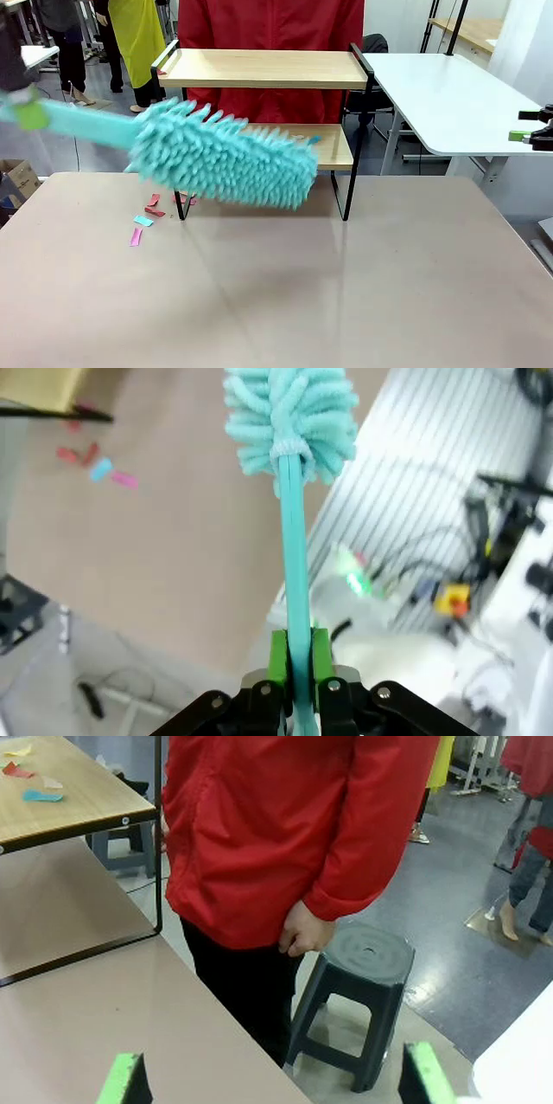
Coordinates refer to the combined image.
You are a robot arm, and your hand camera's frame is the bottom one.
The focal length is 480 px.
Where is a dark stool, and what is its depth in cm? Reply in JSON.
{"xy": [353, 978], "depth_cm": 124.9}
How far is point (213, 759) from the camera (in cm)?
61.2
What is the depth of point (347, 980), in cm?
126.2
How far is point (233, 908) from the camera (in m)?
0.668
